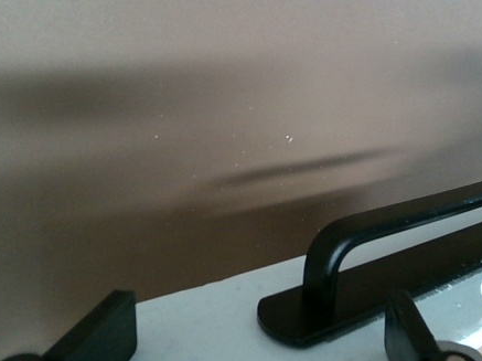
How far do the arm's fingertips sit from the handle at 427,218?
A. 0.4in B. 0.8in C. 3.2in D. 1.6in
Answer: C. 3.2in
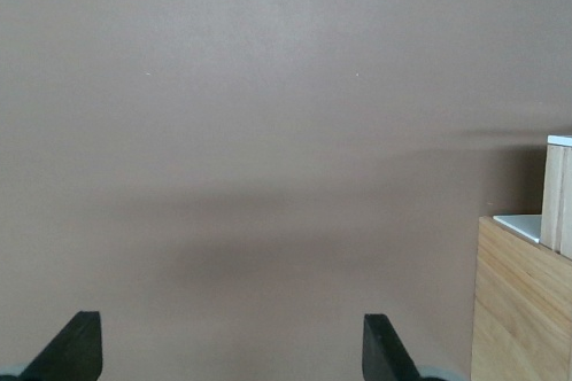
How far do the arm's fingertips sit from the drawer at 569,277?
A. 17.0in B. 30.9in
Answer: A. 17.0in
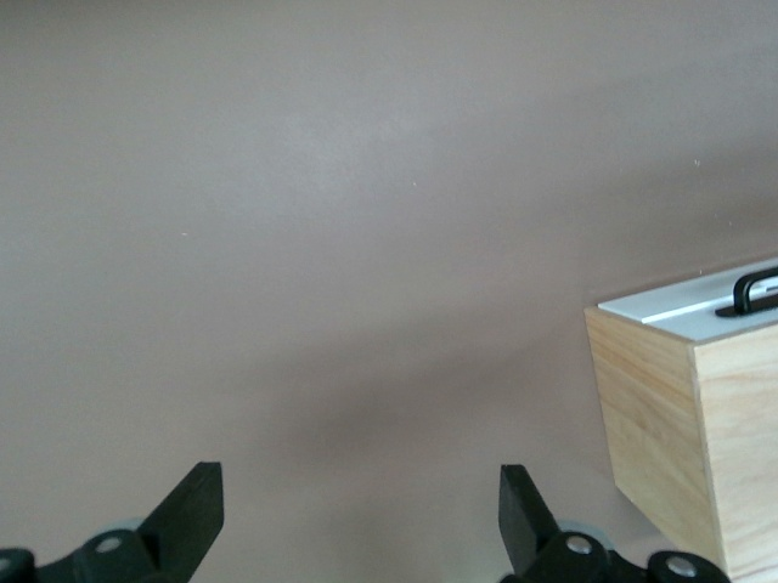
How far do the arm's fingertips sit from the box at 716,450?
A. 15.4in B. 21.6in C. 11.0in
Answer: A. 15.4in
